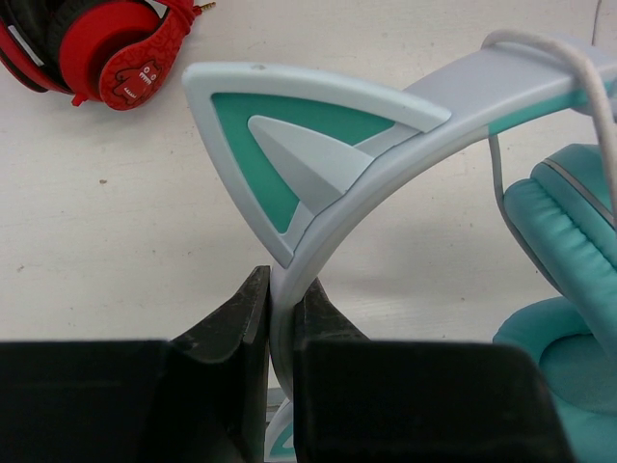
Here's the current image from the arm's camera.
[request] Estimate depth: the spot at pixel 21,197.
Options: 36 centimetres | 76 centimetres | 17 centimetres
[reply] 36 centimetres
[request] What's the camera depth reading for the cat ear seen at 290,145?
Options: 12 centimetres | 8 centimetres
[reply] 8 centimetres
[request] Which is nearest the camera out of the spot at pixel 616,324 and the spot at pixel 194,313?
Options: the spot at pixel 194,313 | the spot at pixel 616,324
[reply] the spot at pixel 616,324
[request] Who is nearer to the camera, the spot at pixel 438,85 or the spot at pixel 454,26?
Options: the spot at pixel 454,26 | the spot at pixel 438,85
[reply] the spot at pixel 438,85
